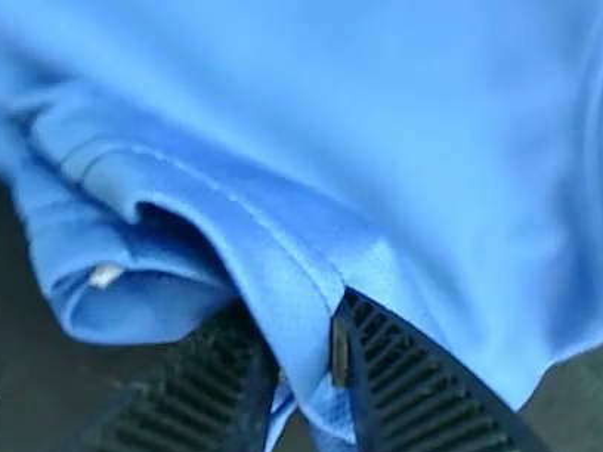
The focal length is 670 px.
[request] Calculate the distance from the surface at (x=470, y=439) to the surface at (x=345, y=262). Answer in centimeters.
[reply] Close to 5.3 centimeters.
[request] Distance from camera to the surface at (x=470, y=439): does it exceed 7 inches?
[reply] nope
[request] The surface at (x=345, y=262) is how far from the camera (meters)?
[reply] About 0.136 meters.
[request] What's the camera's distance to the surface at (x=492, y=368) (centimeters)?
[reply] About 15.9 centimeters.
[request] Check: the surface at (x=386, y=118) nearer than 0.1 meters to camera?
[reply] nope
